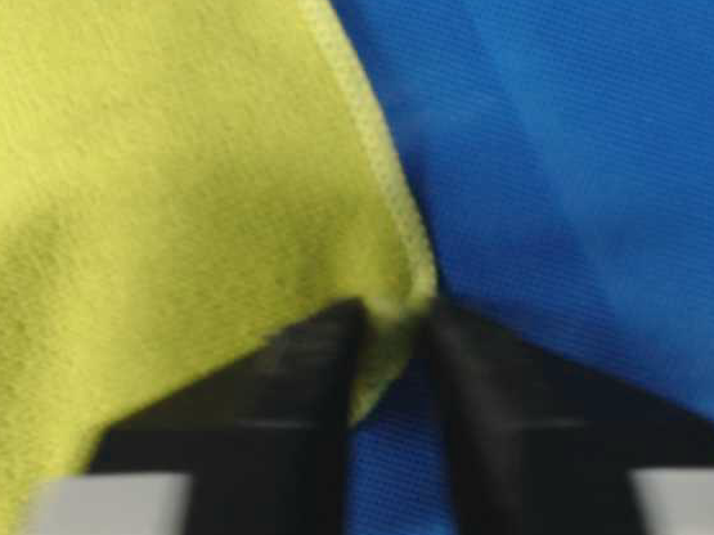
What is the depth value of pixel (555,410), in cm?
approximately 9.2 centimetres
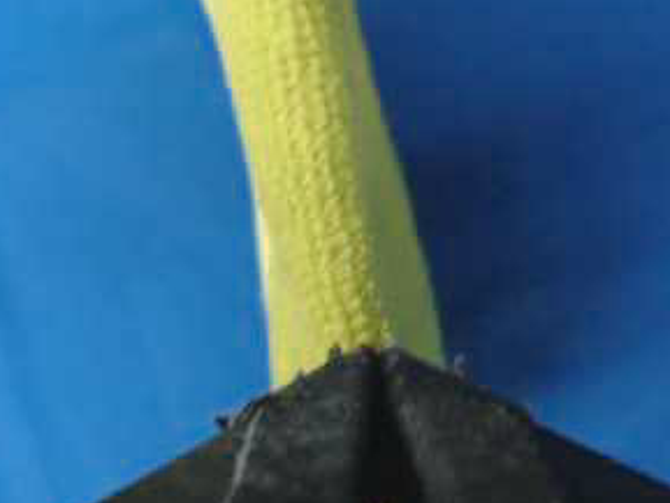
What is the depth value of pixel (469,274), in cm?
approximately 30.5 centimetres
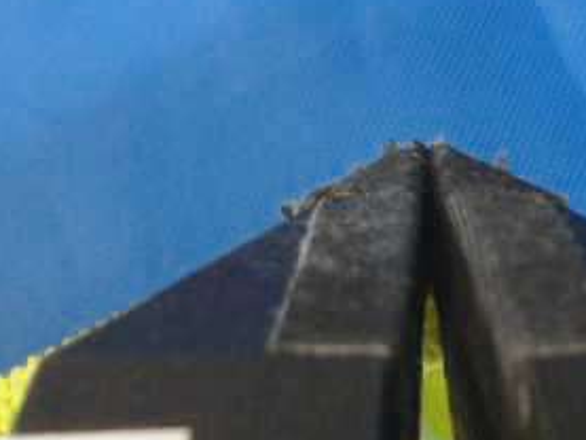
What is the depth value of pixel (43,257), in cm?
approximately 28.3 centimetres
